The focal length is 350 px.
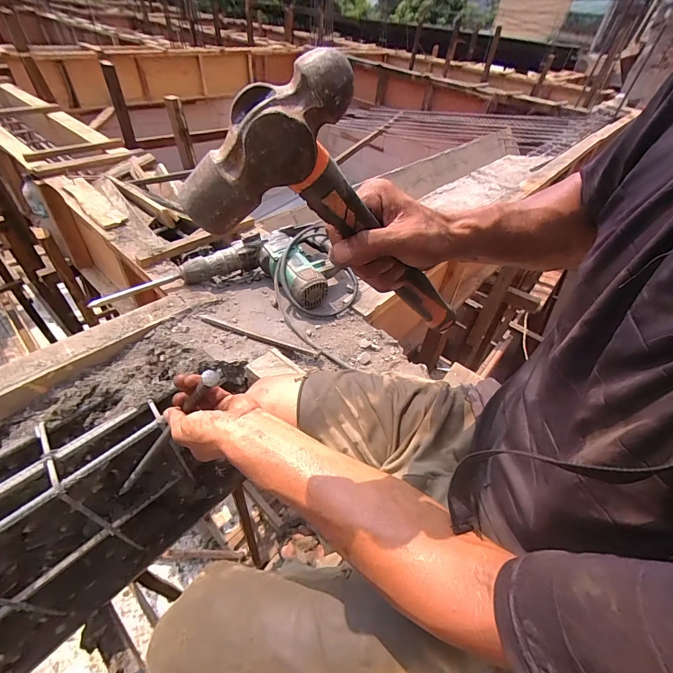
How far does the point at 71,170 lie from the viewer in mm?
1147

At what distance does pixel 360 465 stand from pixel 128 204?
1.05 meters

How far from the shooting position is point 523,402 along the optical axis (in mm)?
337

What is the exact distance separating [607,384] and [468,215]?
18.4 centimetres

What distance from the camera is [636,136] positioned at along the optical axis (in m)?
0.31

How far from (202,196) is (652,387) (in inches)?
10.39

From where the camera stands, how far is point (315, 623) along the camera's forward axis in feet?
1.05

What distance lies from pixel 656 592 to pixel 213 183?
0.29 m

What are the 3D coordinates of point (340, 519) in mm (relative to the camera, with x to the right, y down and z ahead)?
(3, 149, 281)

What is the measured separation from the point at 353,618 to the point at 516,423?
0.778 ft

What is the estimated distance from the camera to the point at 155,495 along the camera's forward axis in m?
0.67

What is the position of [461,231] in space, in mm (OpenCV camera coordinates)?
(112, -94, 310)

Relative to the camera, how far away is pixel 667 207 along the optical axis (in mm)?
200

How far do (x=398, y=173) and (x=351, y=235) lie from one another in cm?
147.8

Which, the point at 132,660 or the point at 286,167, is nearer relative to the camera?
the point at 286,167

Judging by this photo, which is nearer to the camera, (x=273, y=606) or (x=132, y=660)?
(x=273, y=606)

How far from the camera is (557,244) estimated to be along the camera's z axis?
0.36 m

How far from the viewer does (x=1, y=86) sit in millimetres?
1725

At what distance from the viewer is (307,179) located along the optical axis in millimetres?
214

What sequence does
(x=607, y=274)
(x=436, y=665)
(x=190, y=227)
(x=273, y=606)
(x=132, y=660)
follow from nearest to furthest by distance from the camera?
(x=607, y=274), (x=436, y=665), (x=273, y=606), (x=132, y=660), (x=190, y=227)

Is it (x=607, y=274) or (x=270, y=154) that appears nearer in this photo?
(x=270, y=154)

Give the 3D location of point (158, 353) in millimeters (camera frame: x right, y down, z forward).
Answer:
(-338, 33, 657)

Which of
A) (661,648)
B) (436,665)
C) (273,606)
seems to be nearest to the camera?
(661,648)
